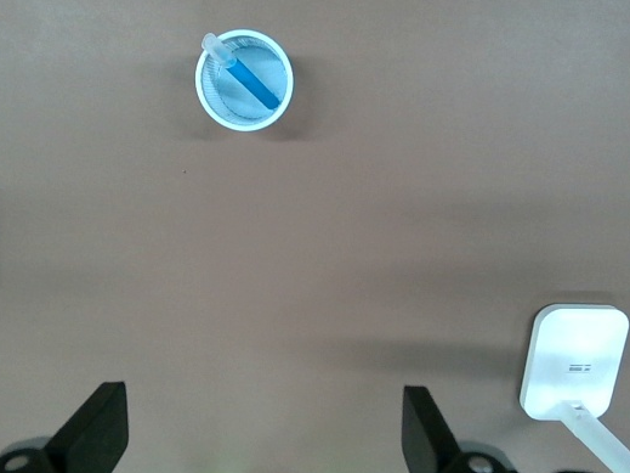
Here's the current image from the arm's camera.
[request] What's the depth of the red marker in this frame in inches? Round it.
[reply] This photo doesn't show any red marker.
[request] How long would a straight line from the point at x=392, y=71 to the point at x=27, y=156 be in inches? Round it.
[reply] approx. 17 inches
[request] At which pixel can you see the marker, and how far away, in inches?
[reply] x=247, y=78, 18 inches
[request] how far between the point at x=416, y=100 and the point at x=526, y=175
Measure in inches. Round it.
[reply] approx. 6 inches
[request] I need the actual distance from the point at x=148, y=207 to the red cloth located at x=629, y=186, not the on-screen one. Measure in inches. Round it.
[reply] I can't find the red cloth in this picture.
